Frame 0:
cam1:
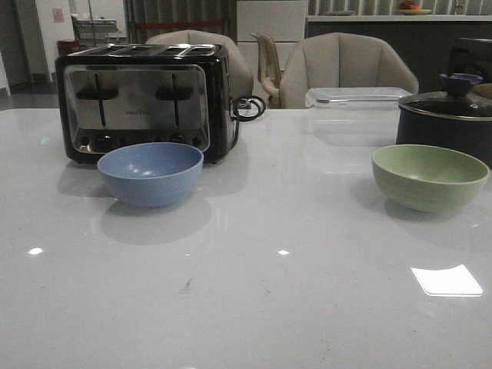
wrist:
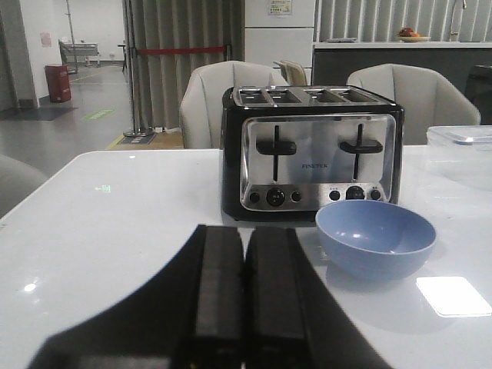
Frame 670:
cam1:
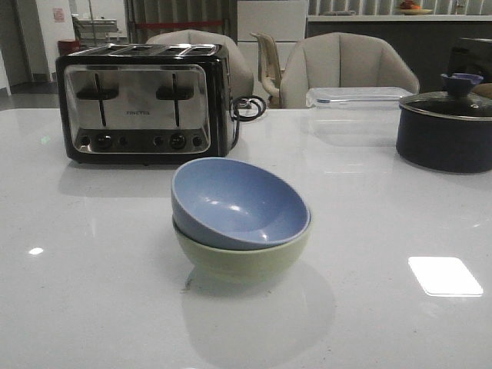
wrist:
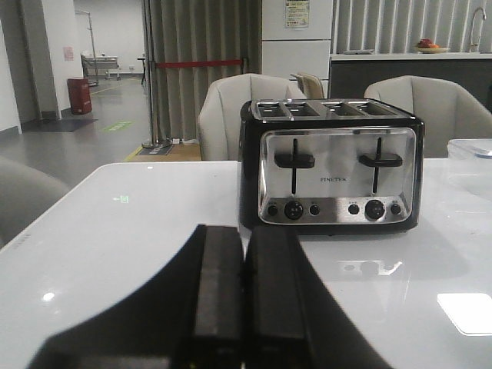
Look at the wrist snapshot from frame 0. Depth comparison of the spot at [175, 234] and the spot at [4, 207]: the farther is the spot at [4, 207].
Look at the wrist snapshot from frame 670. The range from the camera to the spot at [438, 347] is 14 inches.
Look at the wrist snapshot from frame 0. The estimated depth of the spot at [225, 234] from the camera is 4 inches.
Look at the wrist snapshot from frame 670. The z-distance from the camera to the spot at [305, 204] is 21 inches.
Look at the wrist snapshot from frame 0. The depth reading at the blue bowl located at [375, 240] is 19 inches.
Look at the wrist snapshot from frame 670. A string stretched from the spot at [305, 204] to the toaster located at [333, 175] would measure 2 inches.
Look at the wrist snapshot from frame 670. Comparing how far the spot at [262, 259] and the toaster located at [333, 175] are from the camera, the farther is the toaster located at [333, 175].
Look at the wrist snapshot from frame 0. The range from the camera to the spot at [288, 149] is 20 inches.
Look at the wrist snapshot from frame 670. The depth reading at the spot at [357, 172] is 21 inches.
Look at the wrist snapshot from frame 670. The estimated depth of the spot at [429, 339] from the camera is 14 inches.
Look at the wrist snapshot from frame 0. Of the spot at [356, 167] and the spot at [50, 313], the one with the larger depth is the spot at [356, 167].
